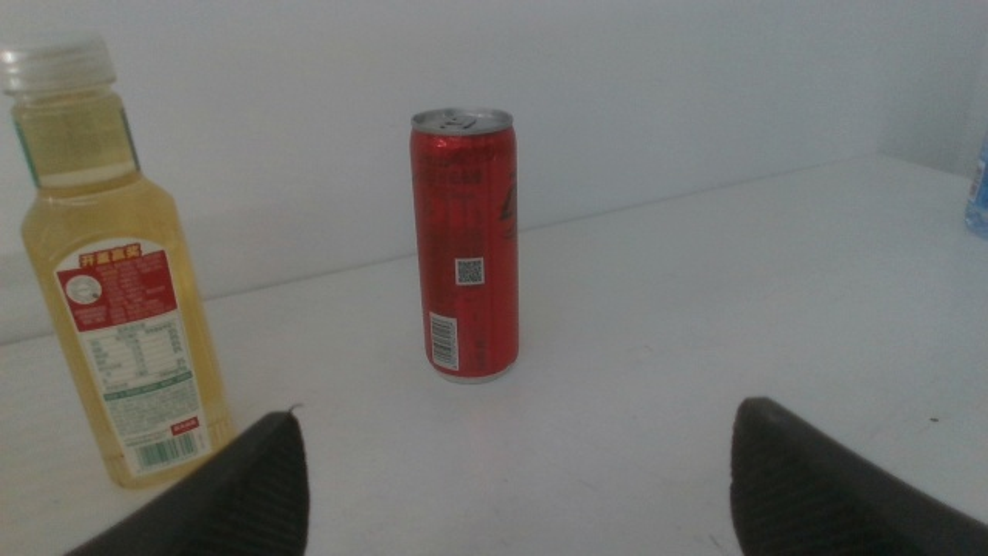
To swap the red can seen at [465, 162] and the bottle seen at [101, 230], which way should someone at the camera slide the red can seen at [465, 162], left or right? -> left
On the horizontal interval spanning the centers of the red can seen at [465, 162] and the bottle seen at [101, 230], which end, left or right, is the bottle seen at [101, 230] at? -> left
